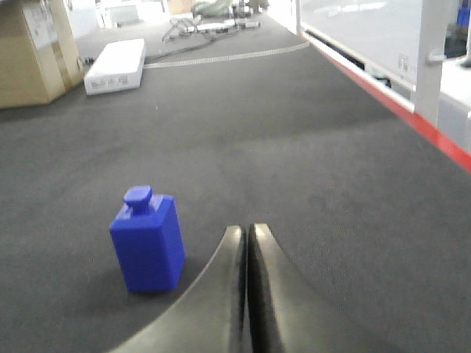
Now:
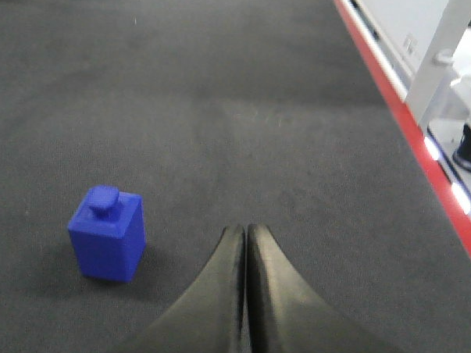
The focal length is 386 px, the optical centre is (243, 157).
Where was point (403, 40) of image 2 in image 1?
[397, 62]
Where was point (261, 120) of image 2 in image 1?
[279, 149]
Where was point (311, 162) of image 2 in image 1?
[334, 169]
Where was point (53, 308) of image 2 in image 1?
[104, 321]
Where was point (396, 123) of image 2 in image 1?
[410, 127]
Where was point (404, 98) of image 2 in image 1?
[413, 109]
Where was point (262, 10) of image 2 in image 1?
[266, 78]
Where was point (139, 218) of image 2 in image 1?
[174, 220]
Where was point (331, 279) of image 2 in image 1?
[376, 253]
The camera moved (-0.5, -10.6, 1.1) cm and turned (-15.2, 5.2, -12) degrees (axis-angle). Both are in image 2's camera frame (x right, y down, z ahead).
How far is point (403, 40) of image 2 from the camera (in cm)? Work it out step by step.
In image 1: (397, 62)
Lens distortion: small
Corrected for the turn = (397, 62) rotated by (15.2, -5.2, 12) degrees = (398, -16)
Disparity in y = -16 - 40 = -56 px
Pixels from centre = -16 - 157 = -173 px
Depth = (focal length · move down - pixels from centre · move ahead) / disparity = (386 · (-10.6) - (-173) · 1.1) / (-56) = (-4091.6 - (-190.3)) / (-56) = -3901.3 / (-56) = 69.7 cm
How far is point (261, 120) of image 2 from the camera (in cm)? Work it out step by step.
In image 1: (279, 149)
Lens distortion: small
Corrected for the turn = (279, 149) rotated by (15.2, -5.2, 12) degrees = (257, 49)
Disparity in y = 49 - 120 = -71 px
Pixels from centre = 49 - 157 = -108 px
Depth = (focal length · move down - pixels from centre · move ahead) / disparity = (386 · (-10.6) - (-108) · 1.1) / (-71) = (-4091.6 - (-118.8)) / (-71) = -3972.8 / (-71) = 56.0 cm
